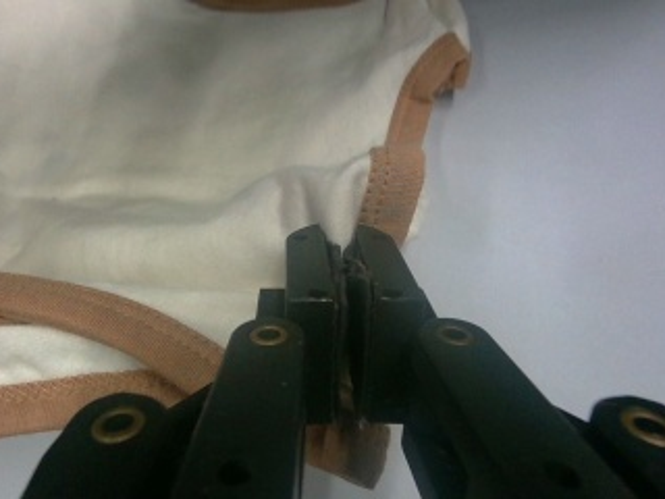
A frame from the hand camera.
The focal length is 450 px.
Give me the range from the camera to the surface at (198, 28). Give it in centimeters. Roughly 20.1 centimeters.
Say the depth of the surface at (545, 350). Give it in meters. Roughly 0.135 meters.
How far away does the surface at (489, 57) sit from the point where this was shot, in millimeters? Roughly 175 millimeters.
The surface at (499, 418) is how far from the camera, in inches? Roughly 2.2 inches.
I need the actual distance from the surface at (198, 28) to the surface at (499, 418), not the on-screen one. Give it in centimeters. Roughly 20.6 centimeters.
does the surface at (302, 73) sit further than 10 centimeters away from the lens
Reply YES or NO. YES.
